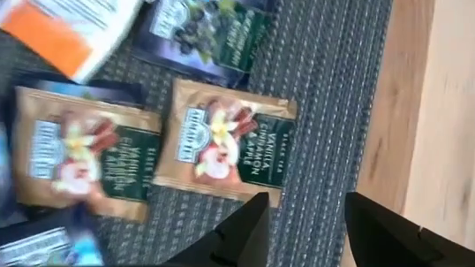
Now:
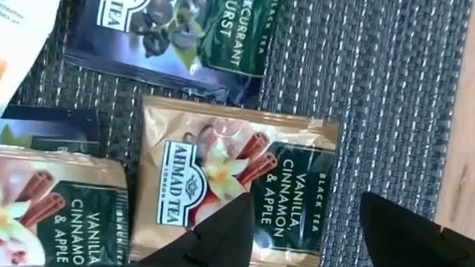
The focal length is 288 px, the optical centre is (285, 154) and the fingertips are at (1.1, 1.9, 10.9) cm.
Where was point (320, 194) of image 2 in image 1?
[283, 148]
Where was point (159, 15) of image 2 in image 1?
[190, 31]
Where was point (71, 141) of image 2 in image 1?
[126, 103]
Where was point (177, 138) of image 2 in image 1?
[194, 106]
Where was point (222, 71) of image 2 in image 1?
[225, 67]
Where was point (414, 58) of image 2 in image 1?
[348, 70]
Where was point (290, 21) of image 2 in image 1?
[270, 41]
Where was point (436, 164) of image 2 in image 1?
[360, 137]
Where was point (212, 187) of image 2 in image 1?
[214, 138]
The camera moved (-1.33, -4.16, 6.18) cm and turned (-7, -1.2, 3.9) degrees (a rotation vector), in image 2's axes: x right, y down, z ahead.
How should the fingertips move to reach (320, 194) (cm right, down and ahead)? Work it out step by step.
Match in image 1: (283, 148)
Lens distortion: small
Corrected for the turn = (283, 148) rotated by (7, 1.2, -3.9) degrees = (287, 113)
Disparity in y = 113 - 194 = -81 px
Pixels from centre = 113 - 154 = -41 px
Depth = (focal length · move down - pixels from centre · move ahead) / disparity = (288 · (-4.16) - (-41) · 6.18) / (-81) = (-1198.08 - (-253.38)) / (-81) = -944.7 / (-81) = 11.7 cm
Right of the camera = (x - centre x) · depth / focal length = (320 - 285) · 11.7 / 288 = 1.4 cm
Down from the camera = (y - centre y) · depth / focal length = (194 - 154) · 11.7 / 288 = 1.6 cm
Offset = (right, down, depth) - fingertips = (1.4, 1.6, 11.7) - (1.1, 1.9, 10.9) = (0.3, -0.3, 0.8) cm
Between the fingers? maybe
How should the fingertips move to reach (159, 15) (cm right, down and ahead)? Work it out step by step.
Match in image 1: (190, 31)
Lens distortion: small
Corrected for the turn = (190, 31) rotated by (7, 1.2, -3.9) degrees = (181, -5)
Disparity in x = 181 - 159 = 22 px
Pixels from centre = 181 - 285 = -104 px
Depth = (focal length · move right - pixels from centre · move ahead) / disparity = (288 · (-1.33) - (-104) · 6.18) / 22 = (-383.04 - (-642.72)) / 22 = 259.68 / 22 = 11.8 cm
Right of the camera = (x - centre x) · depth / focal length = (159 - 285) · 11.8 / 288 = -5.2 cm
Down from the camera = (y - centre y) · depth / focal length = (15 - 154) · 11.8 / 288 = -5.7 cm
Offset = (right, down, depth) - fingertips = (-5.2, -5.7, 11.8) - (1.1, 1.9, 10.9) = (-6.3, -7.6, 0.9) cm
Between the fingers? no
